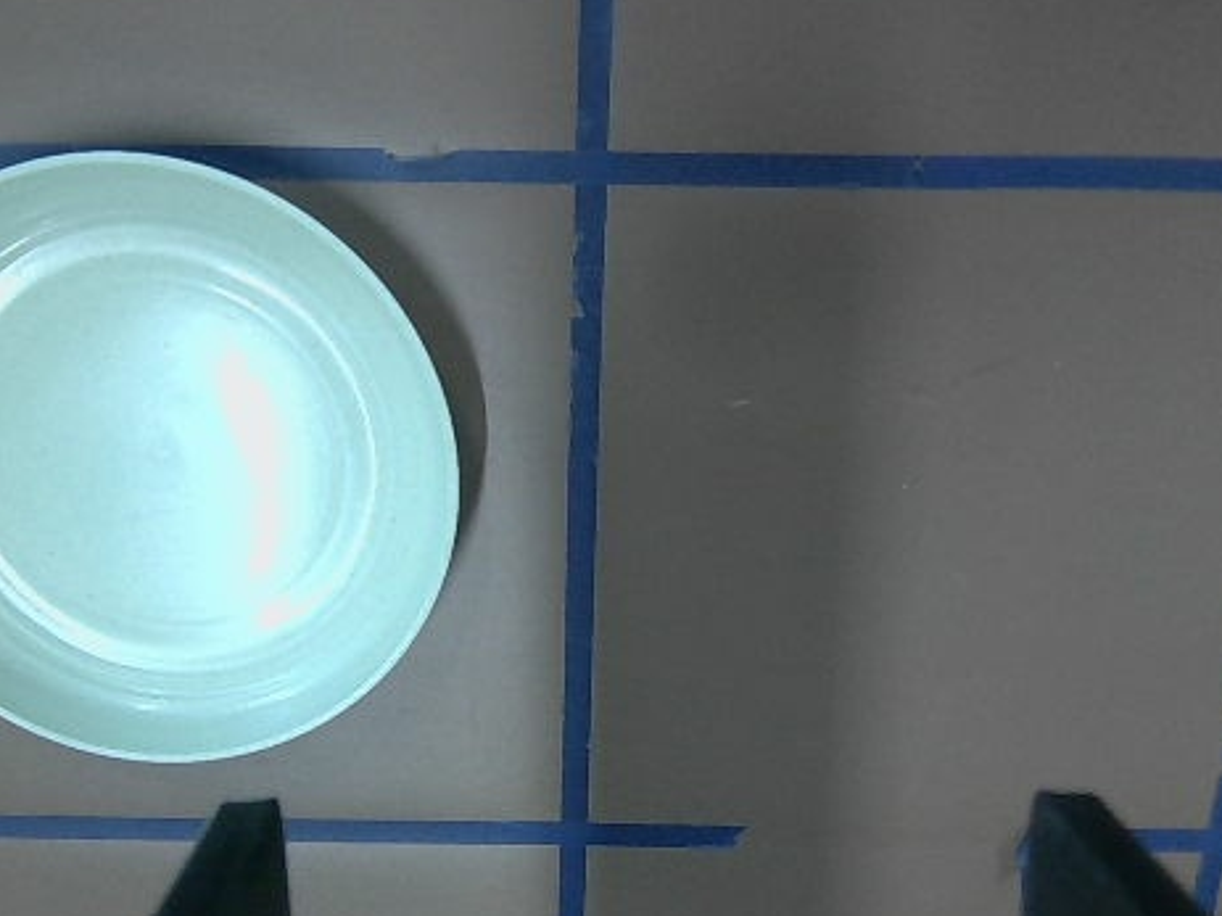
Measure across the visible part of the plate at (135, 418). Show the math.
True size ≈ 19.5 cm
Opposite edges: (139, 154), (139, 758)
Apparent size = 758 − 154 = 604 px
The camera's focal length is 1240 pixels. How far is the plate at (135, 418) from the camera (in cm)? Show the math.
Distance from the camera = focal length × true size / apparent size = 1240 × 19.5 / 604 = 40.0 cm
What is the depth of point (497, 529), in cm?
41.5
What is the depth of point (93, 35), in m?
0.367
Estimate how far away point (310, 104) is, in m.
0.372
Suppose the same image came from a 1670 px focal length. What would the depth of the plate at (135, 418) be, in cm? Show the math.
Distance from the camera = focal length × true size / apparent size = 1670 × 19.5 / 604 = 53.9 cm
